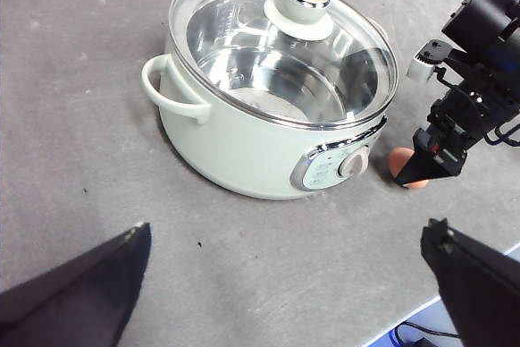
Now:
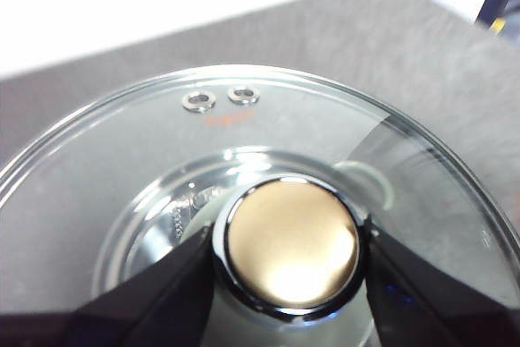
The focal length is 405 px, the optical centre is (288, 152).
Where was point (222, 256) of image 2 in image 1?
moved
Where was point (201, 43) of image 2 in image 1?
out of view
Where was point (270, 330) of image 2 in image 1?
out of view
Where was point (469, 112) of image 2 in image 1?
hidden
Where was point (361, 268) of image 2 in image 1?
on the gripper
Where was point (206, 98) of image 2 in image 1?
out of view
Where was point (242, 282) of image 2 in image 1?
moved
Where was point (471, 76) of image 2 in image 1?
hidden
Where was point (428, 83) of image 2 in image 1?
[431, 19]
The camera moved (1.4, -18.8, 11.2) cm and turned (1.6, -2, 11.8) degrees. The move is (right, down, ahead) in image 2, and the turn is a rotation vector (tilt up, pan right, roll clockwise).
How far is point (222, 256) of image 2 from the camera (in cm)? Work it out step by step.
In image 1: it moved, so can't triangulate
Depth by eye ≈ 10.2 cm
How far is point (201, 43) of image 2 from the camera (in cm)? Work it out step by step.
In image 1: out of view, so can't triangulate
Depth by eye ≈ 74.8 cm
